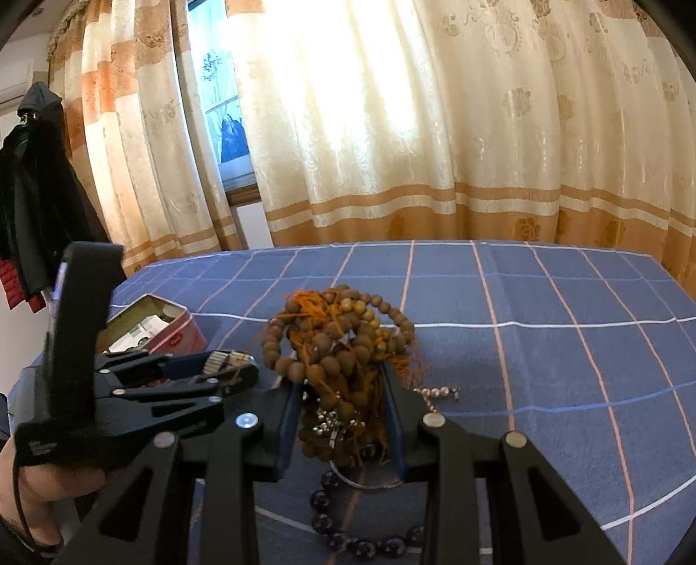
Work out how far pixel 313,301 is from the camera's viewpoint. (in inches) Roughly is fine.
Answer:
5
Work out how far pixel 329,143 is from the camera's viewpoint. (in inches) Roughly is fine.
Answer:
26
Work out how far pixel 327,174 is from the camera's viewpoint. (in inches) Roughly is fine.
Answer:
28
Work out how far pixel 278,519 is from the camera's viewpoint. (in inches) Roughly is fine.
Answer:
4
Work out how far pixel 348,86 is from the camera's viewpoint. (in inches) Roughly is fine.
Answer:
23
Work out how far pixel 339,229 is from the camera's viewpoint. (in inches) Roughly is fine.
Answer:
30
